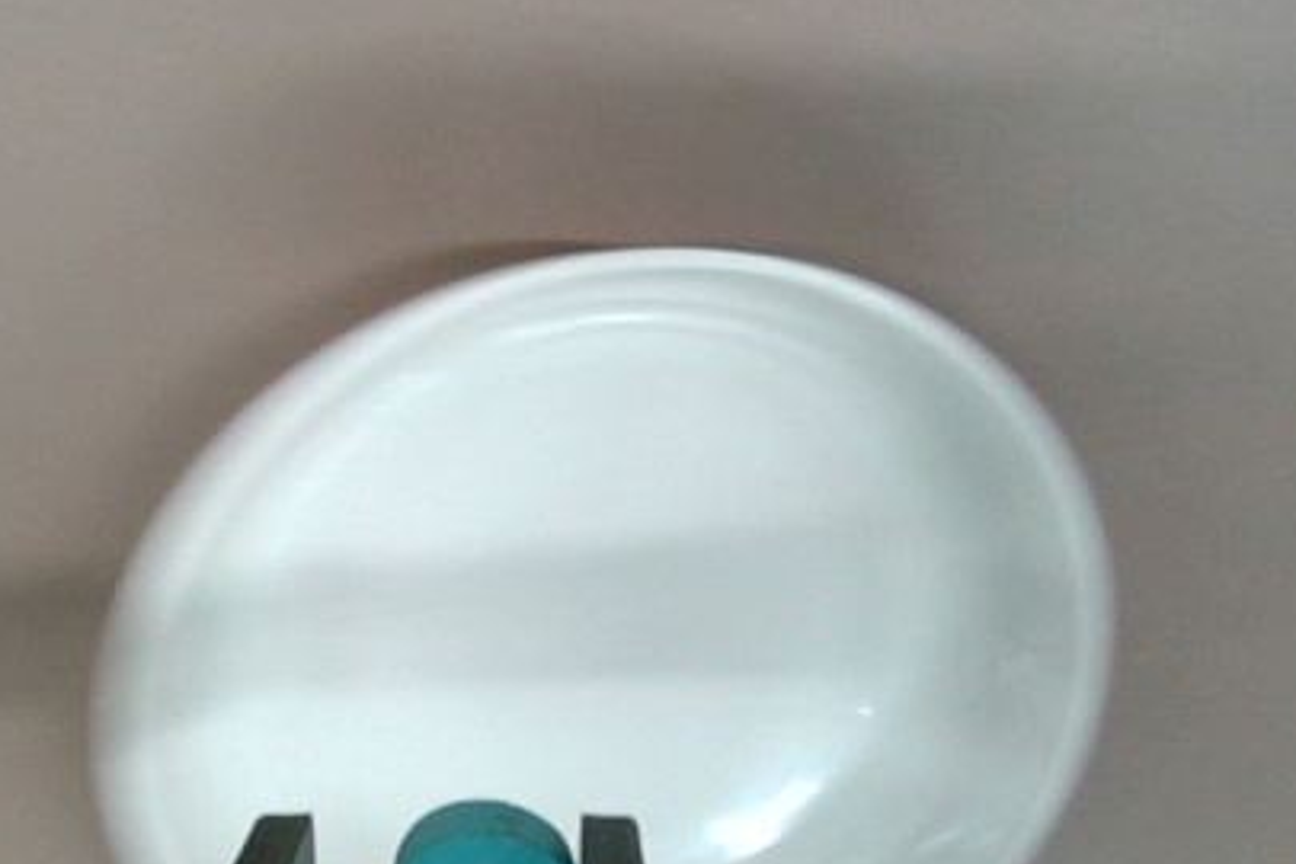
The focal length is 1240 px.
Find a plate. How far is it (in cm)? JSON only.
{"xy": [699, 545], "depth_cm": 25.5}
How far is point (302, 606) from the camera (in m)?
0.245
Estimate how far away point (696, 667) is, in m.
0.266
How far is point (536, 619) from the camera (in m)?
0.256
